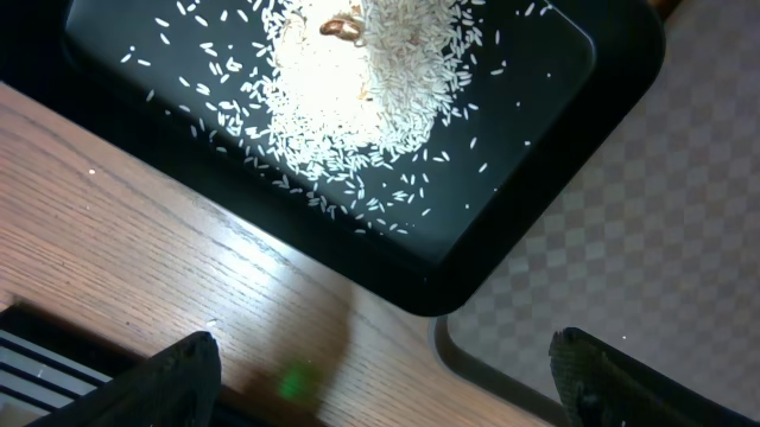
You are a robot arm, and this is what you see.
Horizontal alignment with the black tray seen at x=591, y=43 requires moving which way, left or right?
Right, no doubt.
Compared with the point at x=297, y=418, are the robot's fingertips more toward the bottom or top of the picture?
The robot's fingertips are nearer the top of the picture than the point at x=297, y=418.
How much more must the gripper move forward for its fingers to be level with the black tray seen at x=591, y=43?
15.3cm.
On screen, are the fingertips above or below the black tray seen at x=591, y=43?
In the 2D image, the fingertips are below the black tray seen at x=591, y=43.
